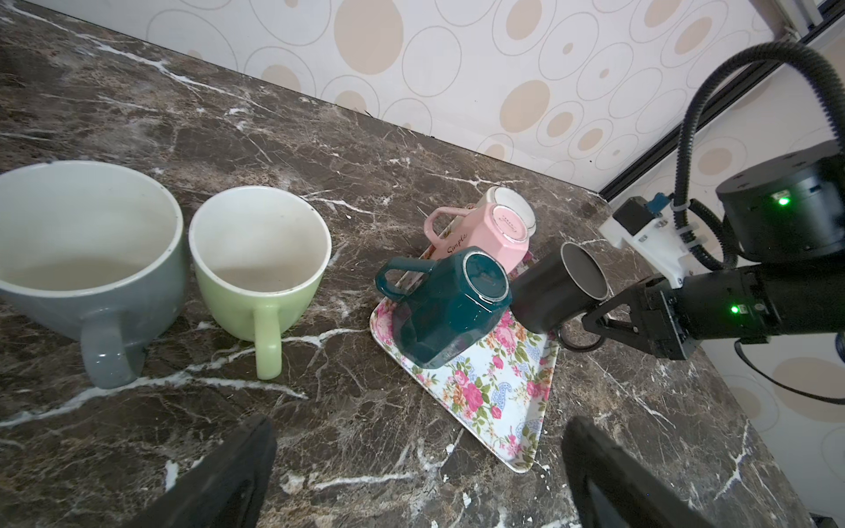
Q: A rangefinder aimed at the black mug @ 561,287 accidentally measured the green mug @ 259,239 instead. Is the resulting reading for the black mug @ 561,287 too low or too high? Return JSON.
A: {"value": "too low"}
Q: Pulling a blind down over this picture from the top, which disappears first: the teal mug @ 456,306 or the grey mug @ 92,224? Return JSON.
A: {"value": "the grey mug"}
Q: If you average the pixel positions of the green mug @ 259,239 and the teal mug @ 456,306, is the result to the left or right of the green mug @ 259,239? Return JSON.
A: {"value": "right"}
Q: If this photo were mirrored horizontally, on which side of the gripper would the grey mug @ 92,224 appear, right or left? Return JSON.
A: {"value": "right"}
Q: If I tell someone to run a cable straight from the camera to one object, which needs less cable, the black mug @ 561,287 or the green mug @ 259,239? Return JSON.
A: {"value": "the green mug"}
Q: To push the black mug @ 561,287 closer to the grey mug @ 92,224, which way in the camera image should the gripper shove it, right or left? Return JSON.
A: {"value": "left"}
